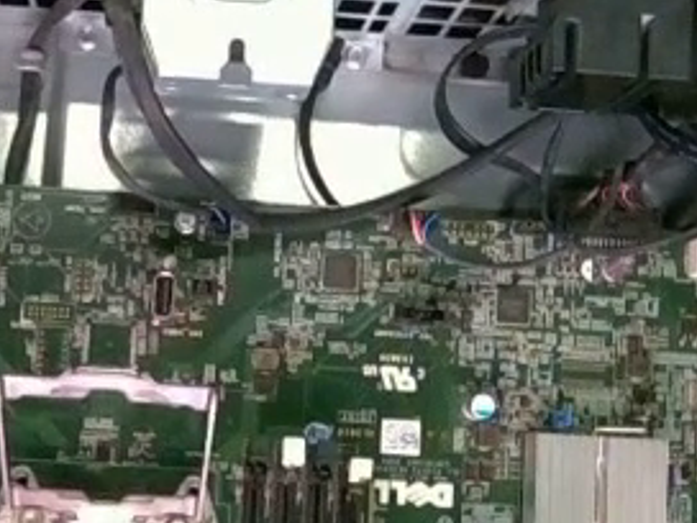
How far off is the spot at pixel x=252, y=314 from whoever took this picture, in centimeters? It's about 33.4 centimeters away.
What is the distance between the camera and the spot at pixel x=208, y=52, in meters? Somewhere near 0.261 meters.
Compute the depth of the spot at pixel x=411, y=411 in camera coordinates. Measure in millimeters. 338 millimeters from the camera.
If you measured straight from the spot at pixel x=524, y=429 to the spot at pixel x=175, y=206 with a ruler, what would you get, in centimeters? ~13.5 centimeters
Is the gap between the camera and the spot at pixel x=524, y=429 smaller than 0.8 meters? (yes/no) yes
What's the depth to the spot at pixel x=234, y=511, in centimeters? The spot at pixel x=234, y=511 sits about 31.9 centimeters away.
